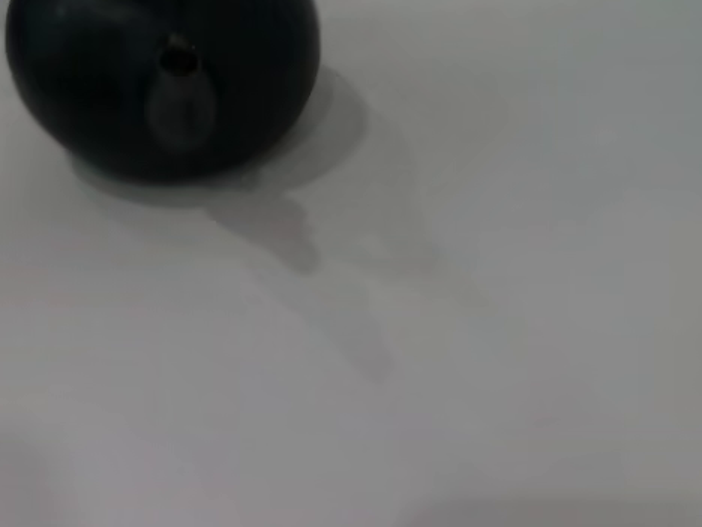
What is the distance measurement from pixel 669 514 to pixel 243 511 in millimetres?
125

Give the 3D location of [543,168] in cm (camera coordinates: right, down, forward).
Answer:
(8.2, -4.0, 39.2)

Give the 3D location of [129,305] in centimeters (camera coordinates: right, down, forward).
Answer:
(-8.4, 1.6, 34.3)

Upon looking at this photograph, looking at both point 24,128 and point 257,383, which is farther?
point 24,128

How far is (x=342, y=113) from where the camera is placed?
43.3 cm

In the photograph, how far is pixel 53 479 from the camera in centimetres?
28.5

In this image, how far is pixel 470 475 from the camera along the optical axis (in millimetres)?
278

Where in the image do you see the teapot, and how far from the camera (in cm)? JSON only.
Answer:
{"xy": [164, 59], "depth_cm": 30.1}

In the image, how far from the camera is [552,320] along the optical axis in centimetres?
32.5

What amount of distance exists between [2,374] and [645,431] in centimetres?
21.9

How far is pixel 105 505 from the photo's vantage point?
0.910 feet

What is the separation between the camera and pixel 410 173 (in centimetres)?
39.5

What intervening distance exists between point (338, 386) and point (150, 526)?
0.250ft

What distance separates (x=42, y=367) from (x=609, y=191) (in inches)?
9.16

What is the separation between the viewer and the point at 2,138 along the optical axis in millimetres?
433

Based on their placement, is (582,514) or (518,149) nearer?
(582,514)

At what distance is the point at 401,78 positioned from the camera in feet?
1.486
